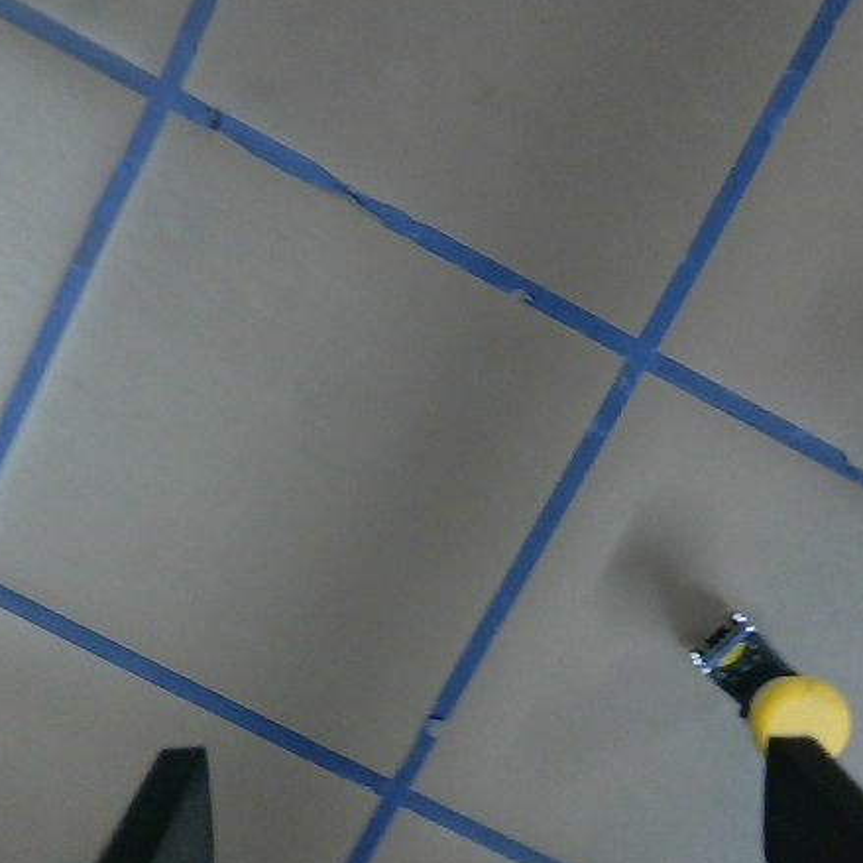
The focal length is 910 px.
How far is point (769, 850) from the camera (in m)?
0.143
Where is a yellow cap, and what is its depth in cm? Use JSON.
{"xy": [795, 706], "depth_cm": 35.5}
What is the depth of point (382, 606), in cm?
42.6
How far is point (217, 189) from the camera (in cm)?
40.0
